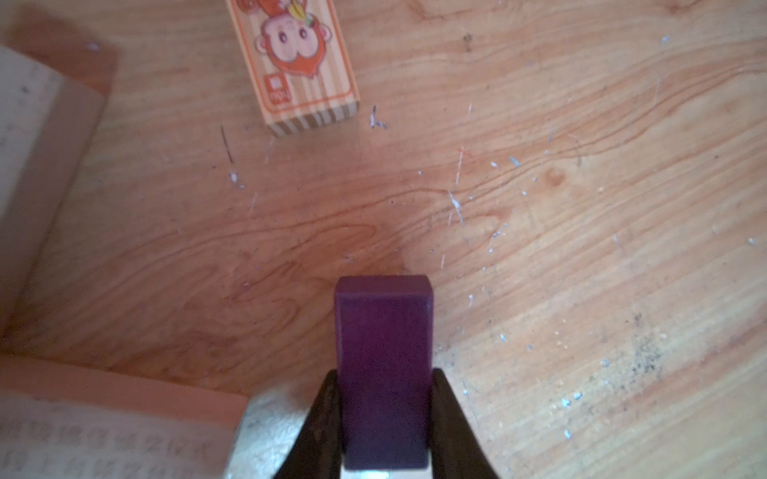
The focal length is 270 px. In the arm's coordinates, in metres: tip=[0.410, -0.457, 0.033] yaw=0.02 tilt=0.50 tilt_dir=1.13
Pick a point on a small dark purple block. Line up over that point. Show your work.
Small dark purple block: pixel (383, 351)
Spot straight below the gripper: (388, 383)
Gap right in the image: about -0.005 m
Gap up in the image: about 0.017 m
Image right, in the arm's axes = (cos(yaw), sin(yaw)) = (cos(0.02), sin(0.02)) = (1.000, 0.020)
Image up, in the arm's axes = (-sin(yaw), cos(yaw)) = (-0.020, 1.000)
Move = gap right * image right + gap up * image up = -0.005 * (1.000, 0.020) + 0.017 * (-0.020, 1.000) = (-0.005, 0.017) m
Target = tip + move = (0.410, -0.457) + (-0.005, 0.017) = (0.405, -0.440) m
Length of the move = sqrt((-0.005)^2 + 0.017^2) = 0.018 m
Lined up already (within 0.02 m)? 0.018 < 0.02, so yes
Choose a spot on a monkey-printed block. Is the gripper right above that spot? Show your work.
Monkey-printed block: pixel (298, 63)
Spot straight below the gripper: (388, 383)
Gap right in the image: about -0.028 m
Gap up in the image: about 0.099 m
Image right, in the arm's axes = (cos(yaw), sin(yaw)) = (cos(0.02), sin(0.02)) = (1.000, 0.020)
Image up, in the arm's axes = (-sin(yaw), cos(yaw)) = (-0.020, 1.000)
Move = gap right * image right + gap up * image up = -0.028 * (1.000, 0.020) + 0.099 * (-0.020, 1.000) = (-0.030, 0.098) m
Target = tip + move = (0.410, -0.457) + (-0.030, 0.098) = (0.380, -0.359) m
Length of the move = sqrt((-0.030)^2 + 0.098^2) = 0.102 m
Lined up (within 0.02 m)? 0.102 >= 0.02, so no
